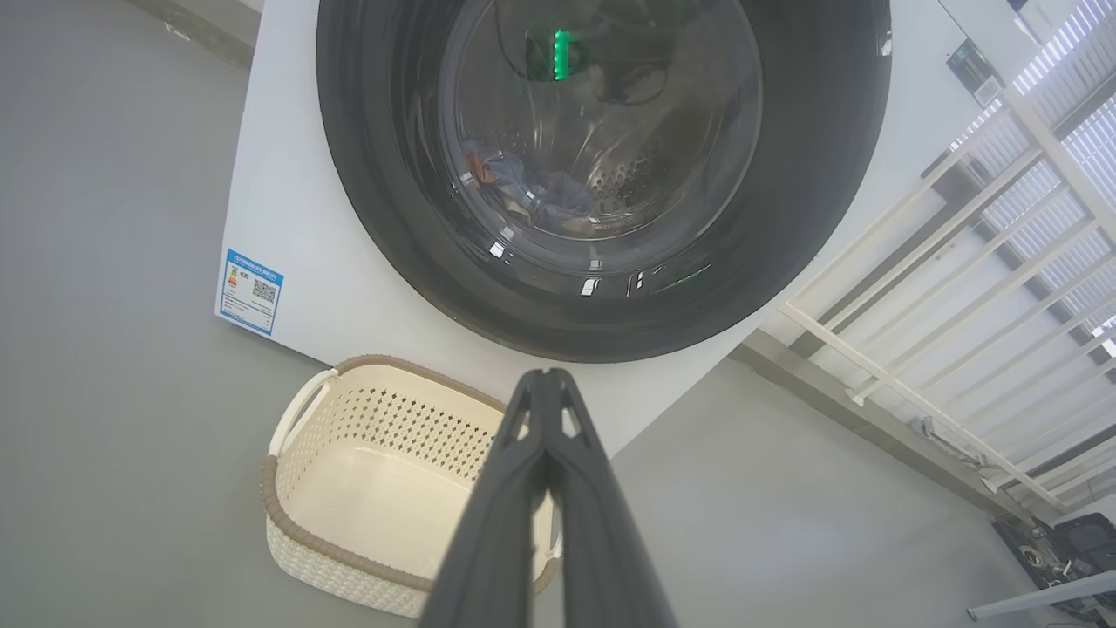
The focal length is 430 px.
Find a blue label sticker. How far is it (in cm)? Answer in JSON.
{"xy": [254, 282], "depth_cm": 50.1}
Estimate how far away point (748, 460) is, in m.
1.079
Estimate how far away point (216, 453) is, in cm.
44.9
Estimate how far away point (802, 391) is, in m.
1.592
